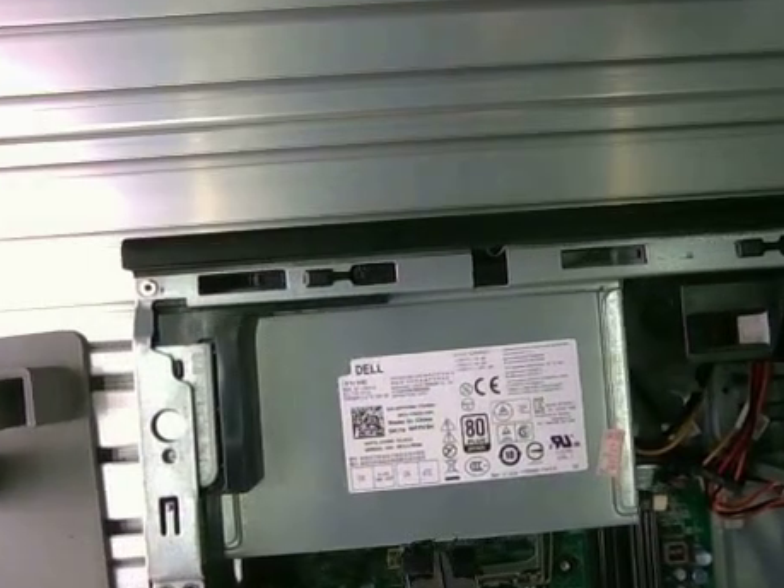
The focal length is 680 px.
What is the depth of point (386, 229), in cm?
20.5
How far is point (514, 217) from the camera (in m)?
0.207
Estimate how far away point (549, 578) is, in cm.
35.1
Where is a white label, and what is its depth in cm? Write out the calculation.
Location: (484, 412)
Edge pixels: (342, 427), (582, 405)
Span in the image = √((582 − 342)² + (427 − 405)²) = 241 px
Actual span ≈ 7.7 cm
Depth = focal length × actual span ÷ span in the image = 680 × 7.7 ÷ 241 = 21.7 cm
